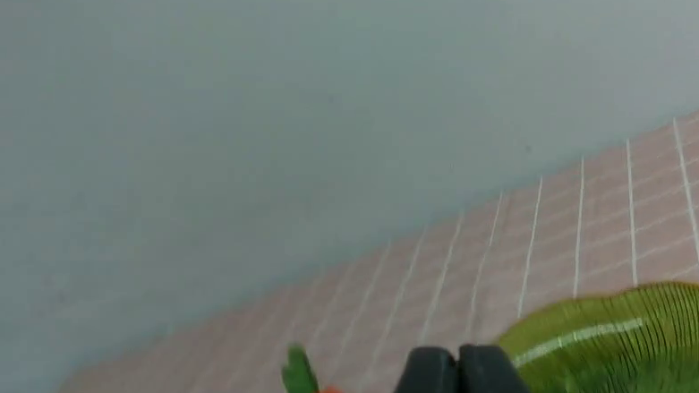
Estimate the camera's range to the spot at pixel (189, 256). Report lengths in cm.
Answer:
Roughly 79.9 centimeters from the viewpoint.
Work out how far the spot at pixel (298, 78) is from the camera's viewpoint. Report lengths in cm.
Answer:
That's 67.4 centimeters.
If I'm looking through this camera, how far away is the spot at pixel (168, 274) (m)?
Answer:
It's roughly 0.816 meters from the lens.
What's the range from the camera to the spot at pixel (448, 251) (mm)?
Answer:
It's 681 millimeters away.
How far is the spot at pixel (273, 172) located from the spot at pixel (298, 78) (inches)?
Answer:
About 3.9 inches apart.
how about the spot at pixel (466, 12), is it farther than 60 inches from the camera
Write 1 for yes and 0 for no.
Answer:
0
